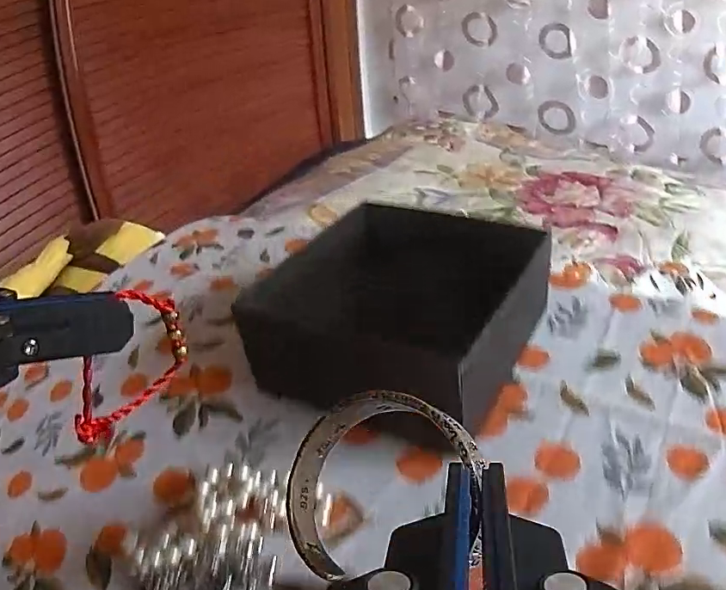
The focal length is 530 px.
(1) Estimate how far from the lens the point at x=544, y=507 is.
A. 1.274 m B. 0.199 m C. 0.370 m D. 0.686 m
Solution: B. 0.199 m
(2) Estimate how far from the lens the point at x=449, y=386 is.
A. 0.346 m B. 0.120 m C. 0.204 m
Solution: C. 0.204 m
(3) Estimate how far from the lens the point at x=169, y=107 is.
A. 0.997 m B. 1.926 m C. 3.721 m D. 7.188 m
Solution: A. 0.997 m
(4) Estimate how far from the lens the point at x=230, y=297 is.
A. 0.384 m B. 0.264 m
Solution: A. 0.384 m
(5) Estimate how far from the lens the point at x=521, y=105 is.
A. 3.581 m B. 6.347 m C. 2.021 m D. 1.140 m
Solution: C. 2.021 m
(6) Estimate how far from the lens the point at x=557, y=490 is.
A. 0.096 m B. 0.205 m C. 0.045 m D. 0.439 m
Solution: B. 0.205 m
